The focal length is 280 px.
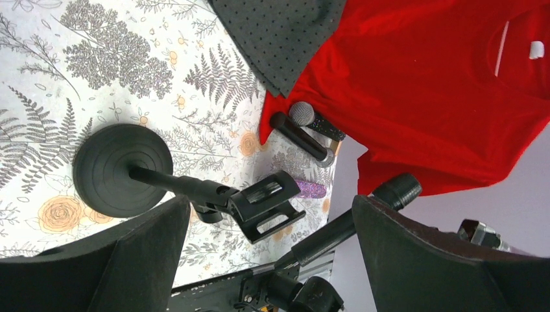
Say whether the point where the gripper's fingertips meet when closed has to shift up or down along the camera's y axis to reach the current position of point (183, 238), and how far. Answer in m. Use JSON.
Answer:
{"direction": "down", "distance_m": 0.021}

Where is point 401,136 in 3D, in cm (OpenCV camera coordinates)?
(24.5, -4.4, 54.2)

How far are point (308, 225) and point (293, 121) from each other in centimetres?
29.1

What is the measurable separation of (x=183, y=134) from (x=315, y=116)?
0.305m

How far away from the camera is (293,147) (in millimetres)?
621

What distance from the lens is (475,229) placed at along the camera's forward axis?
0.374m

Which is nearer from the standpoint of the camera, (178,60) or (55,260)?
(55,260)

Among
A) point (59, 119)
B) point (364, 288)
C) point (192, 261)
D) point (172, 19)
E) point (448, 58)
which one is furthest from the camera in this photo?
point (364, 288)

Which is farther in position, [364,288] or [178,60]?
[364,288]

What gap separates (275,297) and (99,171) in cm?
41.8

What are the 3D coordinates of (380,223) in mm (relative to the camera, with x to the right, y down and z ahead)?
(41, 25, 109)

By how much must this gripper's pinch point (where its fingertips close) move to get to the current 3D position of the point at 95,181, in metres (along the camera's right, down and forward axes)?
(-0.194, 0.005, 0.149)

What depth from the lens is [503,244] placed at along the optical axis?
384 mm

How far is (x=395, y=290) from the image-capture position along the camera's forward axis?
3.75 inches

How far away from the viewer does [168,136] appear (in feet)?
1.240

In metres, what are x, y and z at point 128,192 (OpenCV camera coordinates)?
(-0.174, 0.039, 0.327)

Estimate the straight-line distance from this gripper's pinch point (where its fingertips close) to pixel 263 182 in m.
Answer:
0.056

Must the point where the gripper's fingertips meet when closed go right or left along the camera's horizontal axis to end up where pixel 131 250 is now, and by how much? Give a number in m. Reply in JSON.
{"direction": "left", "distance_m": 0.043}

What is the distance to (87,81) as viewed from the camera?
0.970 ft

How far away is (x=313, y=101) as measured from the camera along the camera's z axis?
0.597 m

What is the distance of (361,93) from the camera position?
604mm

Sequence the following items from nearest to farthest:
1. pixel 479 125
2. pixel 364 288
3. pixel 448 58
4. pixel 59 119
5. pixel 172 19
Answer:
pixel 59 119 < pixel 172 19 < pixel 479 125 < pixel 448 58 < pixel 364 288

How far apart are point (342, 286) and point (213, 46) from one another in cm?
75.3

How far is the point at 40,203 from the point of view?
0.902 ft

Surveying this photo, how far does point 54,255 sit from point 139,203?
0.993 feet

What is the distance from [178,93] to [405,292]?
367 millimetres

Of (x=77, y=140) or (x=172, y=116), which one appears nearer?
(x=77, y=140)
